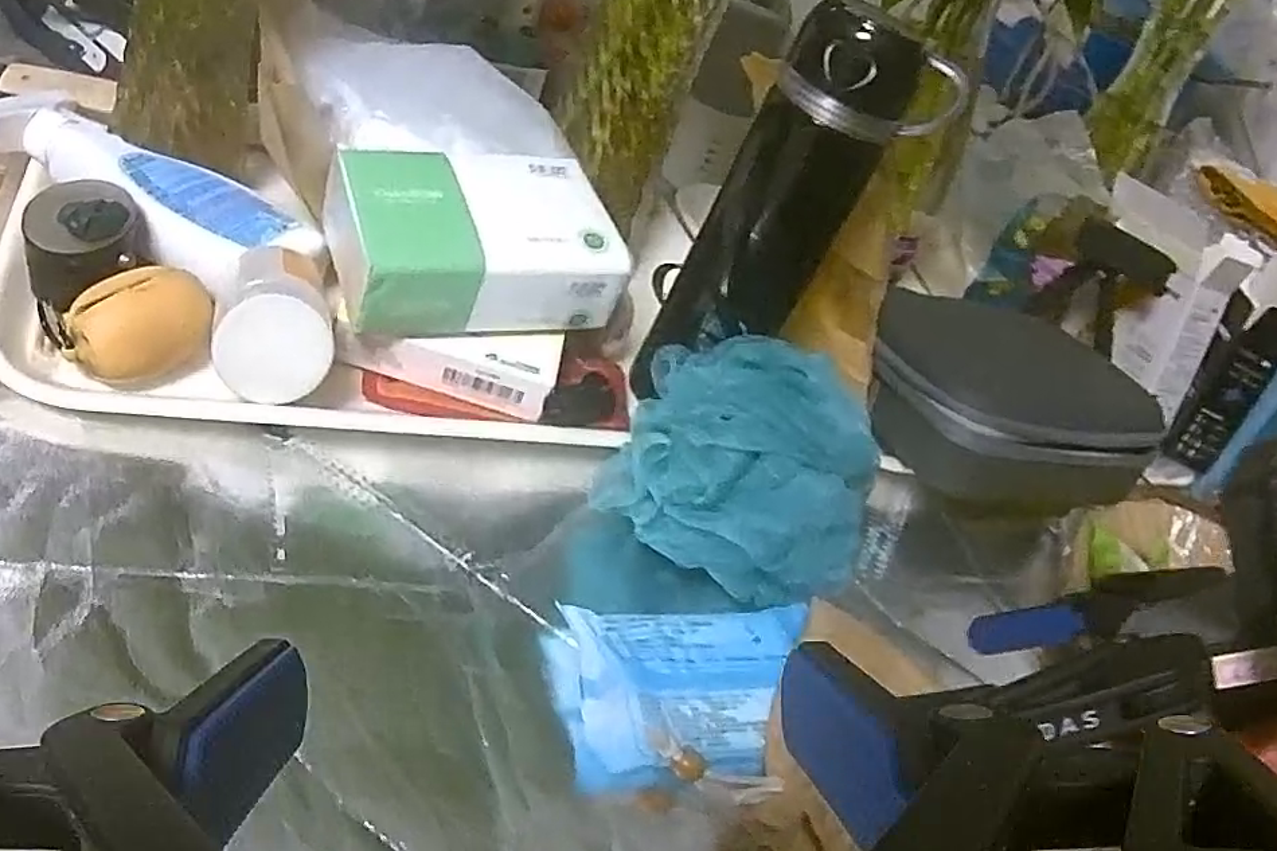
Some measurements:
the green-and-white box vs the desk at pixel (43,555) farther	The green-and-white box
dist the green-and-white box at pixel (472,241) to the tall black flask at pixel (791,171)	15.0 centimetres
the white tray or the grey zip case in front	The white tray
